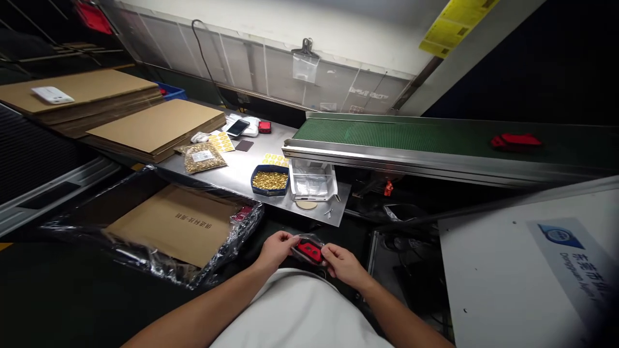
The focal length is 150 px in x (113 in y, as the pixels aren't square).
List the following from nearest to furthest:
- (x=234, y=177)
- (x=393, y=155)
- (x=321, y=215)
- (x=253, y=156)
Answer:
(x=393, y=155), (x=321, y=215), (x=234, y=177), (x=253, y=156)

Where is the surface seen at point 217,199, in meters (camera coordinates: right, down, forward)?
(-0.424, 0.160, 0.713)

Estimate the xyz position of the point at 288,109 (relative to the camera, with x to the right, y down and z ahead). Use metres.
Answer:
(-0.154, -0.692, 1.223)

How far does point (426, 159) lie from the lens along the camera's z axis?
0.541 metres

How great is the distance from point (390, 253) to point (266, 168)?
1.233 m

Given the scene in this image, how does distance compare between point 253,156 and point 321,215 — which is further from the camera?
point 253,156

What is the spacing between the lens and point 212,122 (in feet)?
2.906

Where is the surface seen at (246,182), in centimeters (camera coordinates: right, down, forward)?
(-28.1, 5.3, 69.9)

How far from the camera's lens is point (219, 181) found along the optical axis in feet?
2.243

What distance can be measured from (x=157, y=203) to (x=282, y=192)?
0.611m

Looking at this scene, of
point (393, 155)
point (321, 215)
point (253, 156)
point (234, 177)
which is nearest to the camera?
point (393, 155)

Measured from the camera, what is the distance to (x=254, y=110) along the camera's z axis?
1278 mm

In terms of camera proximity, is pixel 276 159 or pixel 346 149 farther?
pixel 276 159

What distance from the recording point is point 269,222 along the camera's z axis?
125.1 cm

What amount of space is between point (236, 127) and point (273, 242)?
2.796ft

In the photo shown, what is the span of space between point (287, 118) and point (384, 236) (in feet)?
4.821

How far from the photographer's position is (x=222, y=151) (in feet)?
2.658

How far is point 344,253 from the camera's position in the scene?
1.177 ft

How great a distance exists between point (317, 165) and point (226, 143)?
527 mm

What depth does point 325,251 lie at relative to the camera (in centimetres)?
37.4

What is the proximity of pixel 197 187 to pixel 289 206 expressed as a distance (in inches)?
17.01

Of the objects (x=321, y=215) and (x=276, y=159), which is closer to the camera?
(x=321, y=215)

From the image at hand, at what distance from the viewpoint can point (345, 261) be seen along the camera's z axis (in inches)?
13.17
